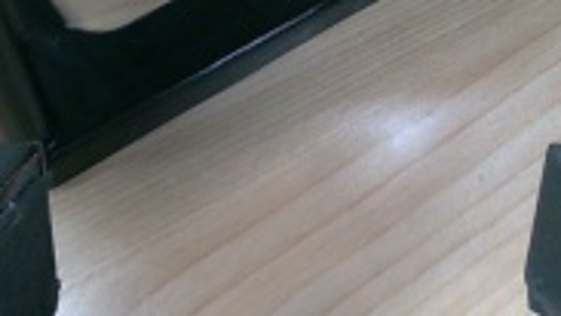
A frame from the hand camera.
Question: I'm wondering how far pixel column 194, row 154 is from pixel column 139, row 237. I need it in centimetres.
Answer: 3 cm.

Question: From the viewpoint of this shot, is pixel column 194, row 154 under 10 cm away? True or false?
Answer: False.

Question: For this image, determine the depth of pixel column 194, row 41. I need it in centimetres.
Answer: 20 cm.

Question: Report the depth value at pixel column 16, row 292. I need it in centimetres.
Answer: 9 cm.

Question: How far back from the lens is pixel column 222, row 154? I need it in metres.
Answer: 0.19 m.

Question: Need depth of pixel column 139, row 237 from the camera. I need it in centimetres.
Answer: 18 cm.

